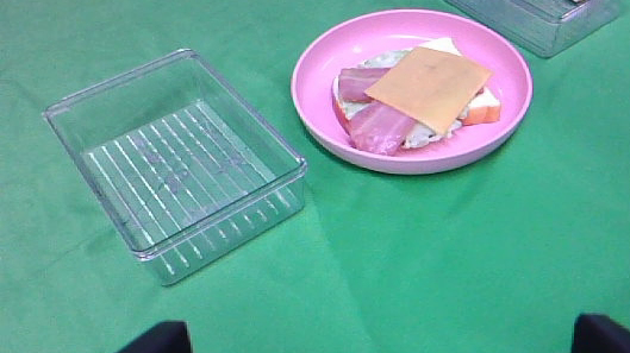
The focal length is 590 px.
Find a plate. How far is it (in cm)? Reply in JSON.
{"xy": [363, 37], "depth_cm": 57.9}
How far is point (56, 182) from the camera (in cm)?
48.8
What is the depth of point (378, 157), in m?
0.463
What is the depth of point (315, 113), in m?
0.518
